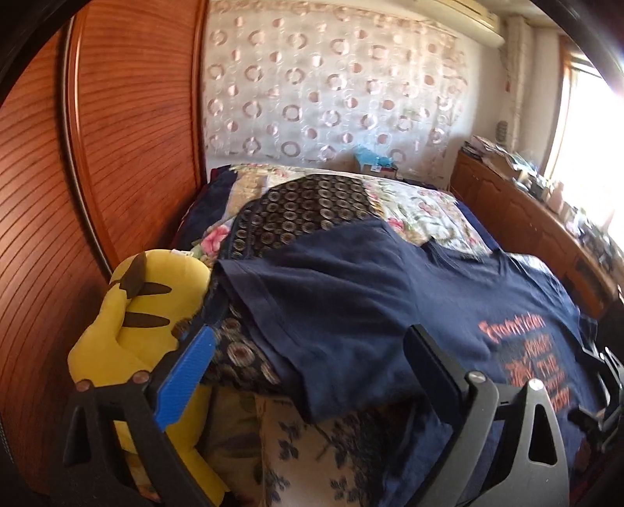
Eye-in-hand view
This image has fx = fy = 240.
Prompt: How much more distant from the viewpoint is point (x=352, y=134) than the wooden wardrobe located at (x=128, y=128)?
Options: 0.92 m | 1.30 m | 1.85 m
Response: 1.30 m

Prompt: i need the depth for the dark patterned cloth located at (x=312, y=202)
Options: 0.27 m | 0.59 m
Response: 0.27 m

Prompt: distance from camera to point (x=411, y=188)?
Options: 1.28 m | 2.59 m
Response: 1.28 m

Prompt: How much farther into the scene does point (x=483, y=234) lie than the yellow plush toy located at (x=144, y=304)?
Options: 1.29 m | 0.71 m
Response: 0.71 m

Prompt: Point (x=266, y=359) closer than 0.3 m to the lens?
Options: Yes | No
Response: Yes

